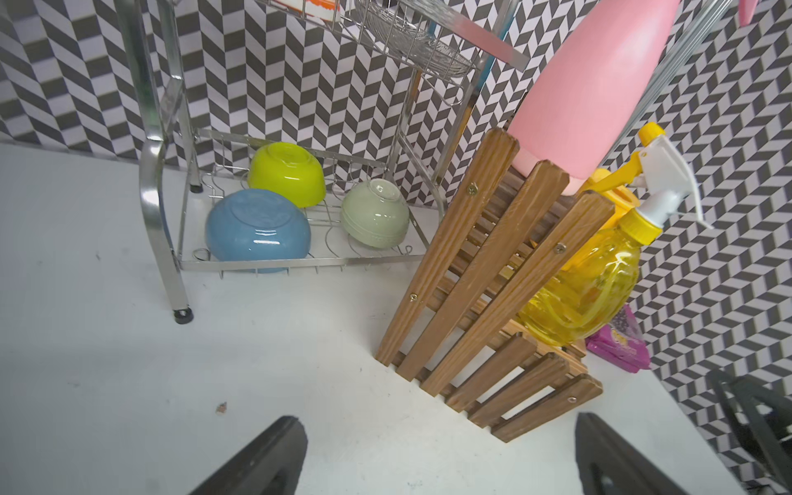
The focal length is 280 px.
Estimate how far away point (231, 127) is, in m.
0.456
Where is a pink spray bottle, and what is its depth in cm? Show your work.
Location: (584, 95)
Edges: (553, 57), (634, 108)
Apparent size = sqrt((634 - 553)**2 + (108 - 57)**2) = 96 px
True size ~ 7.1 cm
Distance from the camera = focal length * true size / apparent size = 280 * 7.1 / 96 = 20.7 cm
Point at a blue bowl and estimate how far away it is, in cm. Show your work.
Location: (257, 225)
Edges: (257, 189), (258, 259)
Apparent size = sqrt((258 - 257)**2 + (259 - 189)**2) = 70 px
True size ~ 8.3 cm
Distance from the camera = focal length * true size / apparent size = 280 * 8.3 / 70 = 33.2 cm
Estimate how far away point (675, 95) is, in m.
0.656
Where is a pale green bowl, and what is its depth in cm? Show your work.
Location: (375, 212)
Edges: (341, 213), (408, 213)
Apparent size = 408 - 341 = 67 px
True size ~ 10.4 cm
Distance from the camera = focal length * true size / apparent size = 280 * 10.4 / 67 = 43.5 cm
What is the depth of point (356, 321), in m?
0.398
